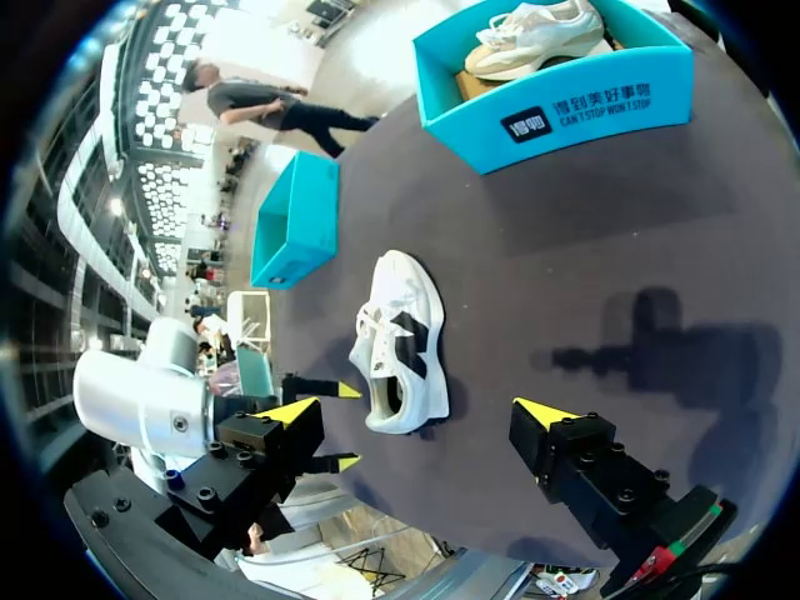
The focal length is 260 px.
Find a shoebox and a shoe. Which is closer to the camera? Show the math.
Shoebox: pixel (295, 224), depth ~ 54.5 cm
Shoe: pixel (398, 325), depth ~ 37.2 cm
Depths: 37.2 < 54.5
Closer: shoe
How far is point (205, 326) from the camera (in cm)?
380.8
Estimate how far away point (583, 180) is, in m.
0.264
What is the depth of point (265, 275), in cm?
68.5
